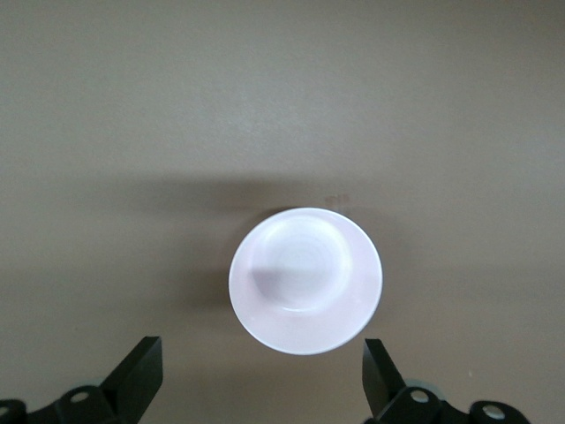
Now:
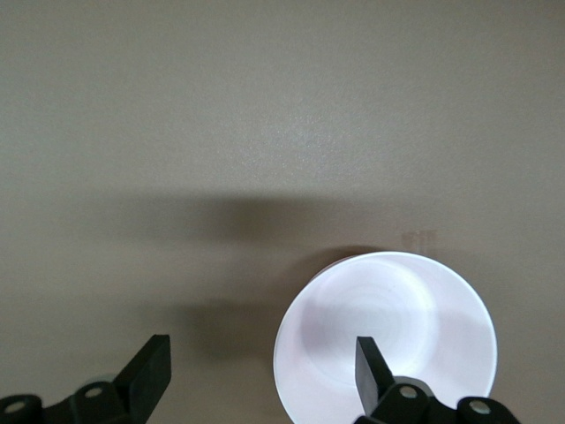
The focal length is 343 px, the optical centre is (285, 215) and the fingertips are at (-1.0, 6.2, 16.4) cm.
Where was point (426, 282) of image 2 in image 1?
[340, 231]
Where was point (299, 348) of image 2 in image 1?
[251, 282]
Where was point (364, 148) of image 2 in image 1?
[294, 134]
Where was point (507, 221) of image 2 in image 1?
[400, 186]
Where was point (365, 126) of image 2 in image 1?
[294, 117]
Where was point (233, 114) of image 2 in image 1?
[195, 109]
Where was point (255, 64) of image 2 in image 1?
[210, 71]
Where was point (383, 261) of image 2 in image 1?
[310, 217]
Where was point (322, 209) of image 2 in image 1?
[264, 181]
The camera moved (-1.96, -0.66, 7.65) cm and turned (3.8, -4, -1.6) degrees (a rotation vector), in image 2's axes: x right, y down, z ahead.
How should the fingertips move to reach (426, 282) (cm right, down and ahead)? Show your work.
Same point in image 1: (340, 231)
Lens distortion: small
Without the rotation = (340, 231) rotated by (-3.8, 4, 1.6) degrees = (364, 256)
Shift in x = 364 − 426 = -62 px
Pixels from centre = 364 − 285 = 79 px
Depth = (focal length × move right − pixels from centre × move ahead) / shift = (343 × (-1.96) − 79 × 7.65) / (-62) = (-672.28 − 604.35) / (-62) = -1276.63 / (-62) = 20.6 cm
Right of the camera = (x − centre x) × depth / focal length = (426 − 285) × 20.6 / 343 = 8.5 cm
Down from the camera = (y − centre y) × depth / focal length = (282 − 215) × 20.6 / 343 = 4.0 cm
From the fingertips = (right, down, depth) − fingertips = (8.5, 4.0, 20.6) − (-1.0, 6.2, 16.4) = (9.5, -2.2, 4.2) cm
Between the fingers? no
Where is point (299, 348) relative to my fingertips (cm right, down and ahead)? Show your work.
Same point in image 1: (251, 282)
Lens distortion: small
Without the rotation = (251, 282) rotated by (-3.8, 4, 1.6) degrees = (273, 305)
Shift in y = 305 − 348 = -43 px
Pixels from centre = 305 − 215 = 90 px
Depth = (focal length × move down − pixels from centre × move ahead) / shift = (343 × (-0.66) − 90 × 7.65) / (-43) = (-226.38 − 688.5) / (-43) = -914.88 / (-43) = 21.3 cm
Right of the camera = (x − centre x) × depth / focal length = (299 − 285) × 21.3 / 343 = 0.9 cm
Down from the camera = (y − centre y) × depth / focal length = (348 − 215) × 21.3 / 343 = 8.3 cm
From the fingertips = (right, down, depth) − fingertips = (0.9, 8.3, 21.3) − (-1.0, 6.2, 16.4) = (1.9, 2.1, 4.9) cm
Between the fingers? no
